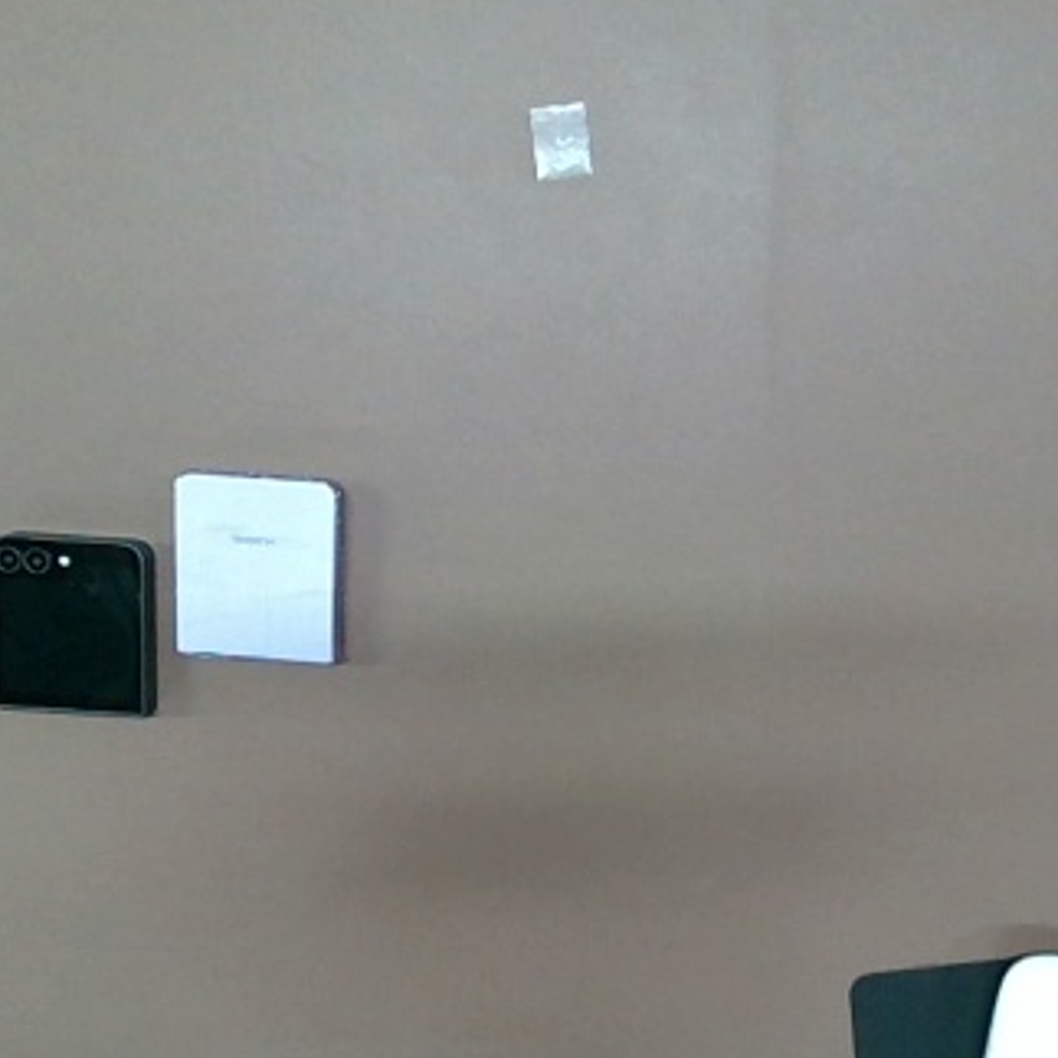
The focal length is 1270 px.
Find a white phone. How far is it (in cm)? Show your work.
Pixel: (257, 538)
Edges: (258, 476), (258, 656)
Apparent span = 656 - 476 = 180 px
Physical span ≈ 8.4 cm
Distance from the camera = focal length × physical span / apparent span = 1270 × 8.4 / 180 = 59.3 cm
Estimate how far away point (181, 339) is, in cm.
57.0
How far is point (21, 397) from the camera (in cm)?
57.7
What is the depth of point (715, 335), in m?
0.57
